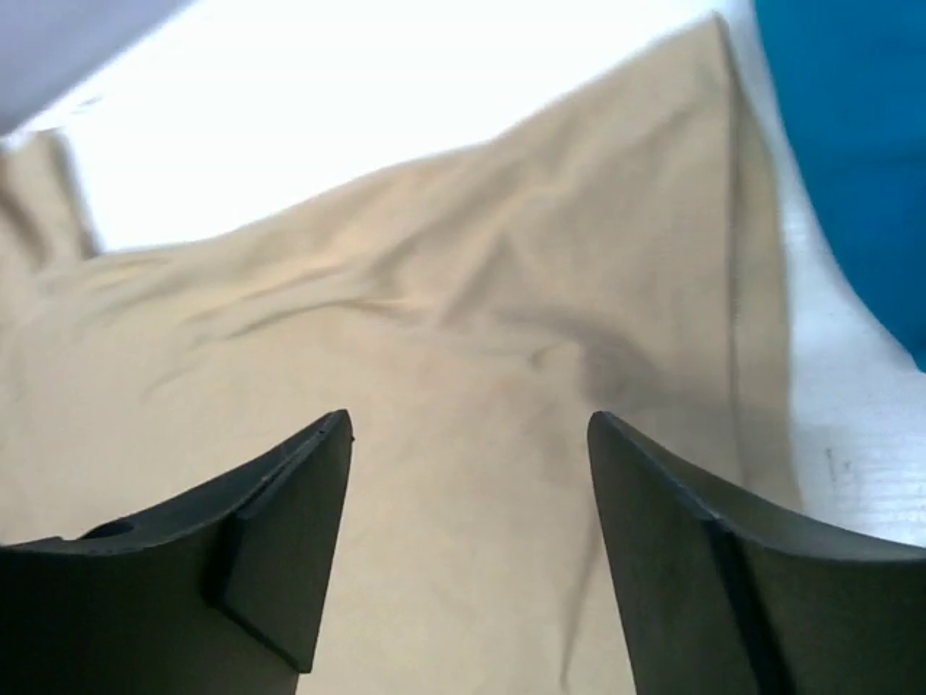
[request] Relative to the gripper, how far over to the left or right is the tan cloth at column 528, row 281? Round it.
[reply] Approximately 2 cm to the right.
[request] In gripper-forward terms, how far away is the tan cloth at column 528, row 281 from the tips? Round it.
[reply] 9 cm from the fingertips.
